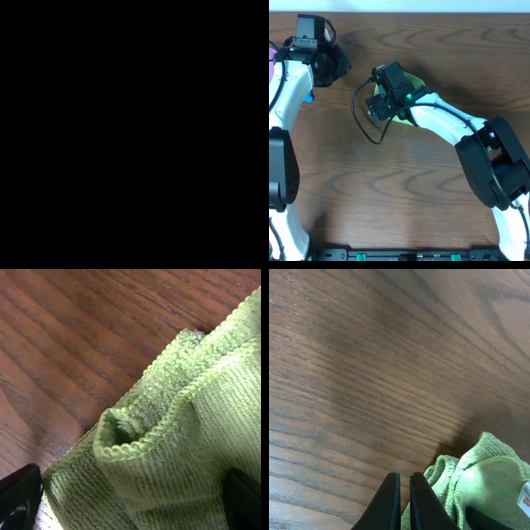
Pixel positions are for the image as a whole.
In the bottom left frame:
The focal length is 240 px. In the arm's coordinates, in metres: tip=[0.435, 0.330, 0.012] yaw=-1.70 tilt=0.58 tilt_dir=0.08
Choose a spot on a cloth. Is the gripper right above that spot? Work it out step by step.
Cloth: pixel (249, 378)
Spot straight below the gripper: (131, 484)
Gap right in the image ≈ 0.046 m
Gap up in the image ≈ 0.041 m
Image right, in the arm's axes = (cos(yaw), sin(yaw)) = (cos(-1.70), sin(-1.70)) = (-0.129, -0.992)
Image up, in the arm's axes = (-sin(yaw), cos(yaw)) = (0.992, -0.129)
Move = gap right × image right + gap up × image up = 0.046 × (-0.129, -0.992) + 0.041 × (0.992, -0.129) = (0.035, -0.051) m
Target = tip + move = (0.435, 0.330) + (0.035, -0.051) = (0.470, 0.279) m
Distance to move = √(0.035² + (-0.051)²) = 0.062 m
Lined up (within 0.02 m)? 0.062 ≥ 0.02, so no
